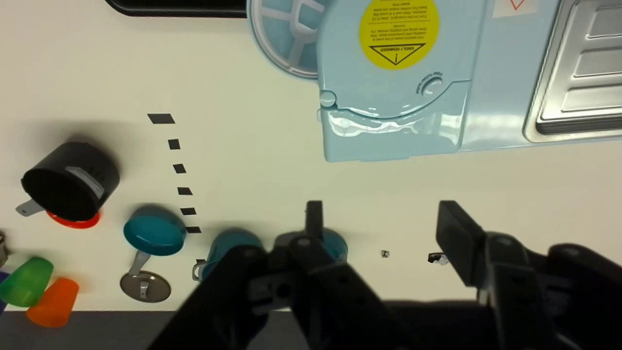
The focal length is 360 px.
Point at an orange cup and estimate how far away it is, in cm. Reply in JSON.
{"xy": [53, 302], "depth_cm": 79.2}
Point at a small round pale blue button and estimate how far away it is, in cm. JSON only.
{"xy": [432, 87], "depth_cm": 32.4}
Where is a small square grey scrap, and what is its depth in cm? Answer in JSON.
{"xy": [384, 253], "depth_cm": 77.4}
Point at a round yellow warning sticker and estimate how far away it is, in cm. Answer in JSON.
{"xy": [399, 32], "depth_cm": 29.7}
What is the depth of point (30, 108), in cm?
57.8
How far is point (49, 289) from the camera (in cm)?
81.4
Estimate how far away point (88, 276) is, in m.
0.833
